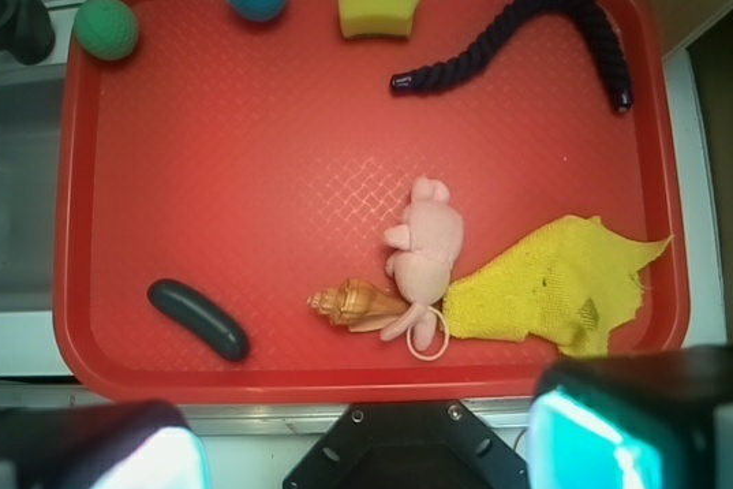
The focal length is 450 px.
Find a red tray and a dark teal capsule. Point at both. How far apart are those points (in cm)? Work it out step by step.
Red tray: pixel (232, 155), depth ≈ 30.2 cm
Dark teal capsule: pixel (199, 318), depth ≈ 27.4 cm
Offset in the image plane ≈ 10.8 cm
Depth offset = 30.2 − 27.4 = 2.8 cm
Total distance = √(offset in the image plane² + depth offset²) = √(10.8² + 2.8²) = 11.2 cm
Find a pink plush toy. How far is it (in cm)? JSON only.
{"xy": [425, 256], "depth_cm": 26.6}
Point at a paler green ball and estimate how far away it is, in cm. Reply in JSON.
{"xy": [105, 28], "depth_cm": 27.8}
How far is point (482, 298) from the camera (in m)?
0.278
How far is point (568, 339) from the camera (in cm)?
28.2
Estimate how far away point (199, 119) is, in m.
0.304
